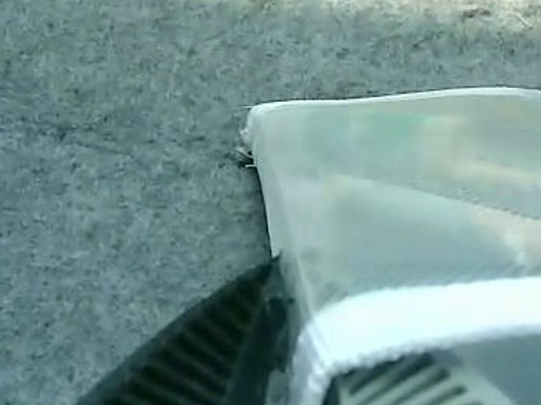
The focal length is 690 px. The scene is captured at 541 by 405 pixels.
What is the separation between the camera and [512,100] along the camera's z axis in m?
0.29

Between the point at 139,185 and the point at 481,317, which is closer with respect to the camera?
the point at 481,317

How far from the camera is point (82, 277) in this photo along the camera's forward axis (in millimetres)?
298

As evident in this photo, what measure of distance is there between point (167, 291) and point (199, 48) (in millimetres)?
110

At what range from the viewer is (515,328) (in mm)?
104

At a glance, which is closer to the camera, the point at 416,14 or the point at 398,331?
the point at 398,331

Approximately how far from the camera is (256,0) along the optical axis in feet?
1.05

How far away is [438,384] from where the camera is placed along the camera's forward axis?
0.319 ft

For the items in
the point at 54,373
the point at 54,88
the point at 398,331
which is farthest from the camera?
the point at 54,88

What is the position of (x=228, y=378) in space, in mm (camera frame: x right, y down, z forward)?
(-6, 26, 106)

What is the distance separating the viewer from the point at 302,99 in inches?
12.08

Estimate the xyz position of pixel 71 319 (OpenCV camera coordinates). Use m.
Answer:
(-0.080, 0.047, 0.294)

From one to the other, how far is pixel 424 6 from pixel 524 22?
46mm

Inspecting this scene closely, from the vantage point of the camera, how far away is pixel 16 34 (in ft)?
1.08

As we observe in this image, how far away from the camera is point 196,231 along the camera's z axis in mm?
297

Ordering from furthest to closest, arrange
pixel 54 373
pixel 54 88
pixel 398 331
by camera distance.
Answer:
pixel 54 88 → pixel 54 373 → pixel 398 331

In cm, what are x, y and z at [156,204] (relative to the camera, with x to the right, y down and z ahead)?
(-4.8, 0.1, 30.2)

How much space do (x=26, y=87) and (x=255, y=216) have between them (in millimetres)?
121

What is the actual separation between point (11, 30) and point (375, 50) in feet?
0.55

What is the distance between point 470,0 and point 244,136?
0.12 meters

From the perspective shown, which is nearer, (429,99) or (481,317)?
(481,317)

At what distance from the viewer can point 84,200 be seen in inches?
12.05

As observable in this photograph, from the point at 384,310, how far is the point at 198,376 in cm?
3.0
